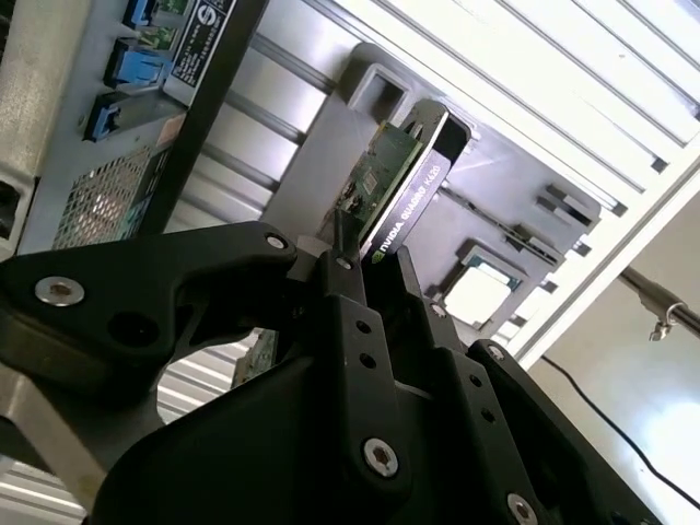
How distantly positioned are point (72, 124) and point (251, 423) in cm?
12.3

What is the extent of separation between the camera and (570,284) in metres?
0.358

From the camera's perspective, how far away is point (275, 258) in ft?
0.336

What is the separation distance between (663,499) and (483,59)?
7.627 feet

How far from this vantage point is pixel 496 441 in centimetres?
7.6

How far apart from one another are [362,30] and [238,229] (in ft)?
0.715

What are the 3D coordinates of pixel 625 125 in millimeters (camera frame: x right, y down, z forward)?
(196, -97, 304)

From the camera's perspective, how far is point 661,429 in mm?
1586

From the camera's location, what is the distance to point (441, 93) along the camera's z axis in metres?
0.286

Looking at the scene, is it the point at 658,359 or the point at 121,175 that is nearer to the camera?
the point at 121,175

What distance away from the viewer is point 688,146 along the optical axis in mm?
312

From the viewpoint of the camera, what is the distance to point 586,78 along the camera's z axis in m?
0.289

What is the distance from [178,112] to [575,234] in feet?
0.959

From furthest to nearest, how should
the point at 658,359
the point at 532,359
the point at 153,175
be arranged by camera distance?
the point at 658,359 → the point at 532,359 → the point at 153,175

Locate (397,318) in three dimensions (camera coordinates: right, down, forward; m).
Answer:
(0.014, 0.016, 0.122)

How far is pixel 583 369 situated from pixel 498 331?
1.299m

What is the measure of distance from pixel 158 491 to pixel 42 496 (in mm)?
536

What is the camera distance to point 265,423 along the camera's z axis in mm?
67

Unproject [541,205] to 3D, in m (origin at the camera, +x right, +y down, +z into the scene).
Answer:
(0.142, -0.042, 0.317)

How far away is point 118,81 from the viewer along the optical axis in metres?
0.146

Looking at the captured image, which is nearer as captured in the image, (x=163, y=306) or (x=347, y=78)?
(x=163, y=306)

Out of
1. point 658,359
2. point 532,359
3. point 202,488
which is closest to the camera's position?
point 202,488

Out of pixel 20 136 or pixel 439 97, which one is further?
pixel 439 97
